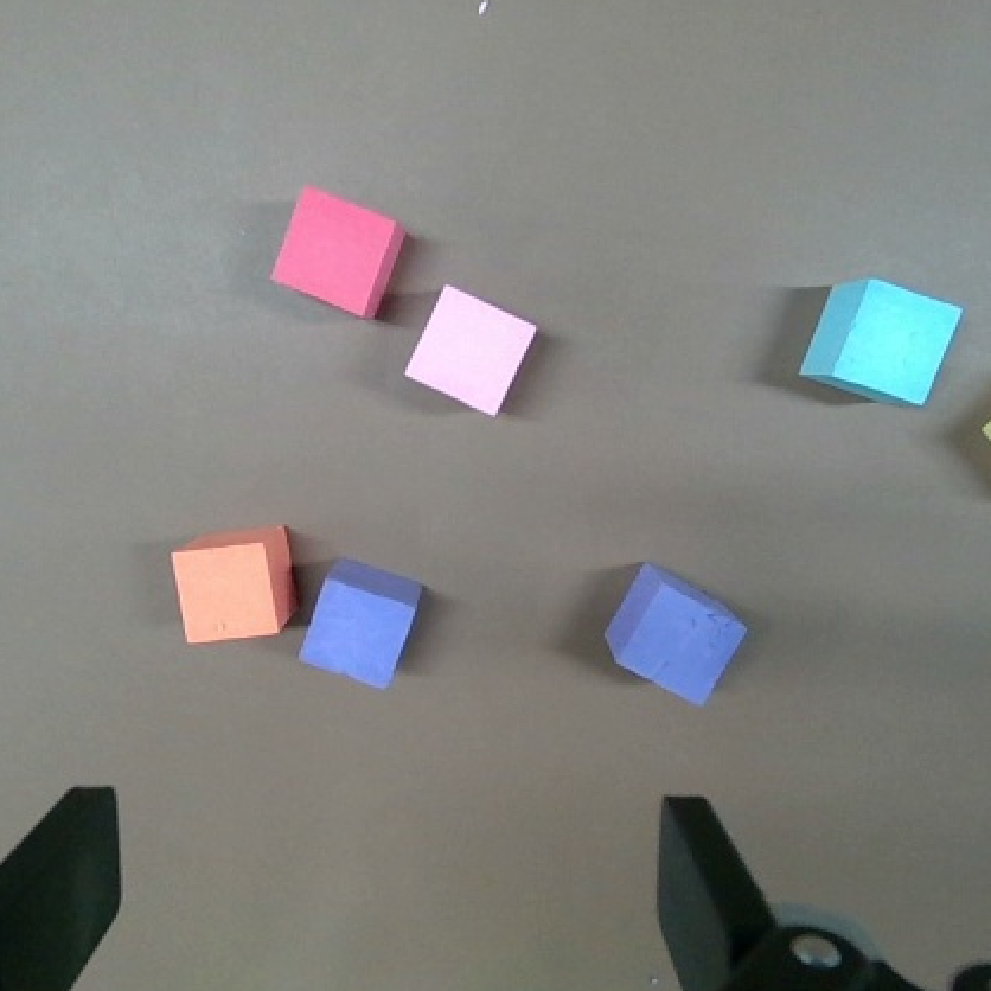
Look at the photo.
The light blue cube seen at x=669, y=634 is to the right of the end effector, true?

Yes.

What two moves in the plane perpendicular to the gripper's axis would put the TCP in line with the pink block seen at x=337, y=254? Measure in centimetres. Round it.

Move 6 cm left and 17 cm up.

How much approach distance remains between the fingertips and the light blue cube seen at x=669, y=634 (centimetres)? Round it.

That'd be 40 cm.

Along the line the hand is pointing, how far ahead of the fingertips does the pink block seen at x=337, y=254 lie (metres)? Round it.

The pink block seen at x=337, y=254: 0.40 m.

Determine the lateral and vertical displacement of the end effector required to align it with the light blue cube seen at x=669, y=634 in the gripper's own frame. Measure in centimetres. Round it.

Move 15 cm right and 6 cm down.

